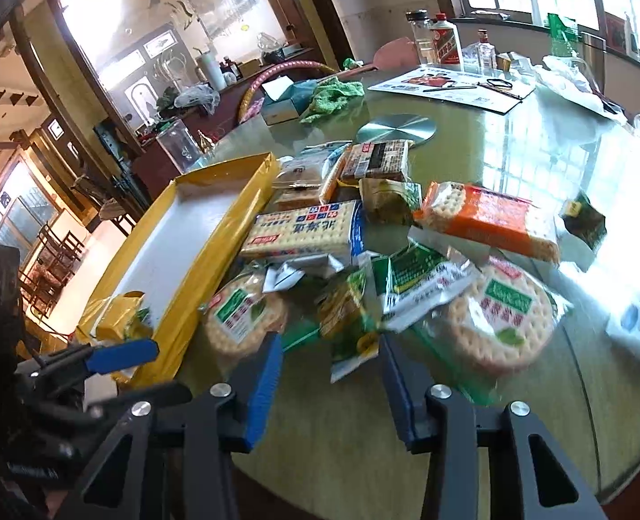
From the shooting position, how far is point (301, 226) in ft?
0.796

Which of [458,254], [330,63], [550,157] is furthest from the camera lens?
[330,63]

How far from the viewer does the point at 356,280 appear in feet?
0.598

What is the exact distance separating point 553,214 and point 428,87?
0.422m

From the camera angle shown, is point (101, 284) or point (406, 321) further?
point (101, 284)

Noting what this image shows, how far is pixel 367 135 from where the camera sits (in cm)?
37.0

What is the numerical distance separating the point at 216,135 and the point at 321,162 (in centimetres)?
129.6

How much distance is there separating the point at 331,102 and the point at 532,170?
0.380 metres

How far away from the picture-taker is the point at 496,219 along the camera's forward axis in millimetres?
175

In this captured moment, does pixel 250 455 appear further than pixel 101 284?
No

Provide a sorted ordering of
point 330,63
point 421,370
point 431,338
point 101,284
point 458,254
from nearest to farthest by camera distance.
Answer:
point 421,370
point 431,338
point 458,254
point 101,284
point 330,63

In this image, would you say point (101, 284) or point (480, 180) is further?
point (101, 284)

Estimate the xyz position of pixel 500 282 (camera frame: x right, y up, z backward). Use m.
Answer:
(0.116, -0.013, -0.149)

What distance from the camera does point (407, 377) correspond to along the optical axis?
80mm

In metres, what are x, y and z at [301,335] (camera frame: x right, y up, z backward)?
(-0.013, -0.052, -0.185)

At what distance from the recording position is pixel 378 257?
19.2cm

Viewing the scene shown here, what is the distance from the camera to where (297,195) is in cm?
28.0

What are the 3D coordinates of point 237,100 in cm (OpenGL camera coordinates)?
(-45.4, 87.2, -127.0)

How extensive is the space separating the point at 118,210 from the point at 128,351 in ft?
7.581

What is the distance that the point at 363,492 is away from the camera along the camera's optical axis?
13.4 centimetres

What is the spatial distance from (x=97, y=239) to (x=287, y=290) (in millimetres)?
4700

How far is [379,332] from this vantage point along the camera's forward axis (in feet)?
0.516

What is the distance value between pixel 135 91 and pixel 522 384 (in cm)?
501.0
